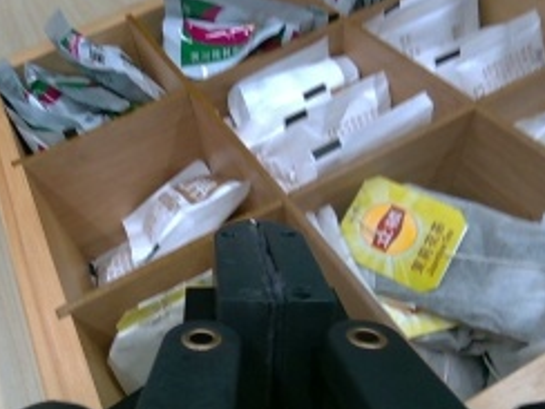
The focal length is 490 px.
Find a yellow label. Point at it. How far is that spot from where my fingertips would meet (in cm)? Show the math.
Where the fingertips would meet: pixel (249, 255), depth ≈ 11.2 cm
Yellow label: pixel (405, 238), depth ≈ 14.1 cm
Ahead = object depth - fingertip depth = 14.1 - 11.2 = 2.9 cm
Right of the fingertips ≈ 4.8 cm
Down from the fingertips ≈ -0.3 cm
Straight-line distance = √(ahead² + right² + down²) = √(2.9² + 4.8² + (-0.3)²) = 5.6 cm
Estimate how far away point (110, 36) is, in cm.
22.6
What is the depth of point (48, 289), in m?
0.137
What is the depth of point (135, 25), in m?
0.219
